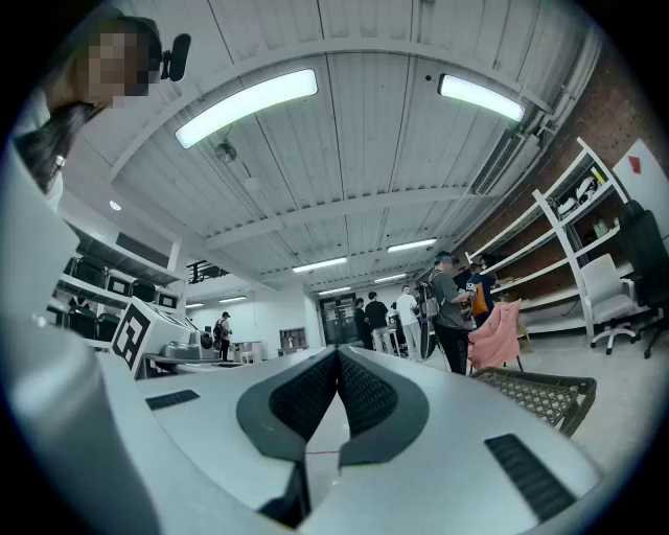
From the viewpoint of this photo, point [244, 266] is 3.67 m away.
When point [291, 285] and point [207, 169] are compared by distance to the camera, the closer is point [207, 169].
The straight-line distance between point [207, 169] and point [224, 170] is 0.22 m.
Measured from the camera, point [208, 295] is 4.18 m away.
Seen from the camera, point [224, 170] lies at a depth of 1.49 m.
